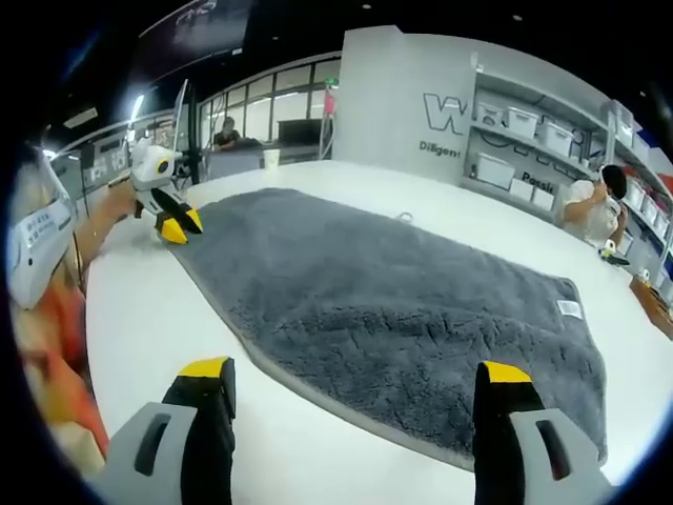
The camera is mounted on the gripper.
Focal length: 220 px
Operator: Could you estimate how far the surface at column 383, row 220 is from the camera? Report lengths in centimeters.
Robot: About 38.4cm
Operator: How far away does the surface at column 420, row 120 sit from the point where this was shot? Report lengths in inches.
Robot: About 85.8in
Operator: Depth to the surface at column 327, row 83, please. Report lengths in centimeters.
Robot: About 289.4cm
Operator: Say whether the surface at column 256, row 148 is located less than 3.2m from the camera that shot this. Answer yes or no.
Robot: Yes
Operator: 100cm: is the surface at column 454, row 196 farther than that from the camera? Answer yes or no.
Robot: No
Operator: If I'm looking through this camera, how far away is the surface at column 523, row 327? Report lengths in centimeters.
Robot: About 16.3cm
